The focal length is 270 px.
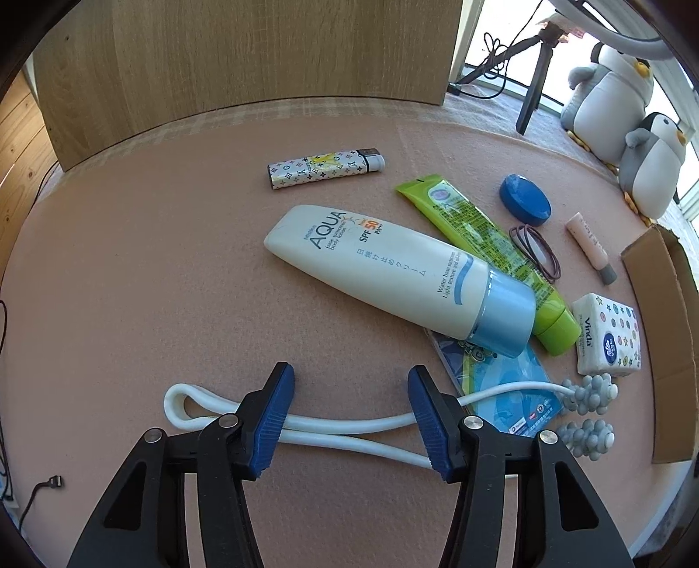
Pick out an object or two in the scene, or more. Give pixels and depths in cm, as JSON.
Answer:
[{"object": "AQUA sunscreen bottle", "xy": [393, 275], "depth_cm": 11.8}, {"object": "white looped massager", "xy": [341, 426], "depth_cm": 11.1}]

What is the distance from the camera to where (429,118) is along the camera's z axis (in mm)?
231

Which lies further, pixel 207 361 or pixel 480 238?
pixel 480 238

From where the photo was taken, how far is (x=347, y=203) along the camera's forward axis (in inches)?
6.65

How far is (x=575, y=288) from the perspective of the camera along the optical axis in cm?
16.0

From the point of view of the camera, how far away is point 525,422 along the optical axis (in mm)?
112

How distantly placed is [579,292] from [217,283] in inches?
10.26

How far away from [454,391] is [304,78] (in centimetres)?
31.0

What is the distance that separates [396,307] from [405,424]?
55mm

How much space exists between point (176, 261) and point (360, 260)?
0.386 ft

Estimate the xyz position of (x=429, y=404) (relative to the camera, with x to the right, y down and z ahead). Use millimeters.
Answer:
(28, 38, 87)

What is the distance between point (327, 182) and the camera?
0.576 ft

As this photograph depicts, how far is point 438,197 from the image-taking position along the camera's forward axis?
0.167 m

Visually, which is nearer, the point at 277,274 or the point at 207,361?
the point at 207,361

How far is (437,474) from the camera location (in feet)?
0.359

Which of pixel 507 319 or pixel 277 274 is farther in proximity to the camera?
pixel 277 274

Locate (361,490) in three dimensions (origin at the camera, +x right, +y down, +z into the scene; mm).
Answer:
(5, 92, 105)

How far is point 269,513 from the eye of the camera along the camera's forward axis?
96 millimetres
